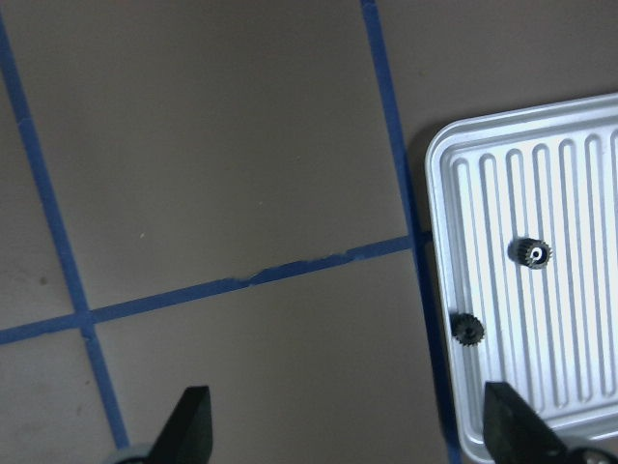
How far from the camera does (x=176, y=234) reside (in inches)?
12.15

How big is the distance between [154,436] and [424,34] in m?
0.346

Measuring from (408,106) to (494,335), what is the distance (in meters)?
0.184

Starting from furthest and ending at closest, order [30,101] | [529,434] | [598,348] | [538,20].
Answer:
[598,348] > [538,20] > [30,101] > [529,434]

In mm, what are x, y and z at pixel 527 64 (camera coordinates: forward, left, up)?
(315, -150, 116)

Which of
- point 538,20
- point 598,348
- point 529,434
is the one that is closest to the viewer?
point 529,434

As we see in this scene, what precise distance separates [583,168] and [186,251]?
294mm

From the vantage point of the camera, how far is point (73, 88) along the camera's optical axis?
28.9 cm

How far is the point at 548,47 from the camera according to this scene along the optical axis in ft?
1.031

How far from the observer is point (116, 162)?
29.8 centimetres

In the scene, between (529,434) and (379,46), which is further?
(379,46)

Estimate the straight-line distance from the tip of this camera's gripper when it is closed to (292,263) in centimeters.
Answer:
16.6

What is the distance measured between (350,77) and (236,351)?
0.210 meters

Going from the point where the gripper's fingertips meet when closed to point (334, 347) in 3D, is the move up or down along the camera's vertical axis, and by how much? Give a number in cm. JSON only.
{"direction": "down", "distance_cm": 2.8}

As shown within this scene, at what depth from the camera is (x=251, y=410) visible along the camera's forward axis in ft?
1.091

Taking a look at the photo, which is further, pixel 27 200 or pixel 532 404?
pixel 532 404

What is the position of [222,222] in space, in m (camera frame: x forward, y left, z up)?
(0.310, 0.064, 0.004)

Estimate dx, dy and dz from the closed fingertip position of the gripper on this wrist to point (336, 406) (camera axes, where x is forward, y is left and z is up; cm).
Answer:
(17.9, -0.6, -7.5)

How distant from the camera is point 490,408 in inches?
5.51

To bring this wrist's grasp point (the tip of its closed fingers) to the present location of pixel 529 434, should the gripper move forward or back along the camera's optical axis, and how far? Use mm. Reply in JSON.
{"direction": "back", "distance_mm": 45}

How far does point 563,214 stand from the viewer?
13.03 inches

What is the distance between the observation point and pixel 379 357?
0.336m

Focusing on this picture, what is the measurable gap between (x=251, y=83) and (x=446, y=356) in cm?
24.6

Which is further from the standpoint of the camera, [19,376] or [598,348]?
[598,348]

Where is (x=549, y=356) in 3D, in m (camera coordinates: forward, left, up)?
(0.346, -0.183, -0.099)

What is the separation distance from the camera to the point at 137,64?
0.290 metres

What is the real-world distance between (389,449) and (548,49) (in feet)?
1.048
